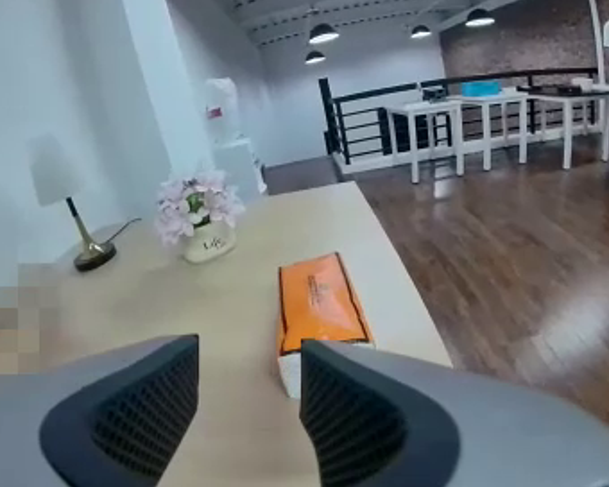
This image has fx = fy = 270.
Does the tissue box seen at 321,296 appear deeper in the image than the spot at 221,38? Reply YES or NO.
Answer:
NO
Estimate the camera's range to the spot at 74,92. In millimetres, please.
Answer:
757 mm
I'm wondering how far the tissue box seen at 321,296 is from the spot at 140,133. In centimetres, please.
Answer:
118.7 cm
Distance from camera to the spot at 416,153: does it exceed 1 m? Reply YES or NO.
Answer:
YES
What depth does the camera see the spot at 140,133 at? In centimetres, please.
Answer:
102.0 cm
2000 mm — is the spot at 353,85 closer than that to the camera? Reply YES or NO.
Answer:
NO
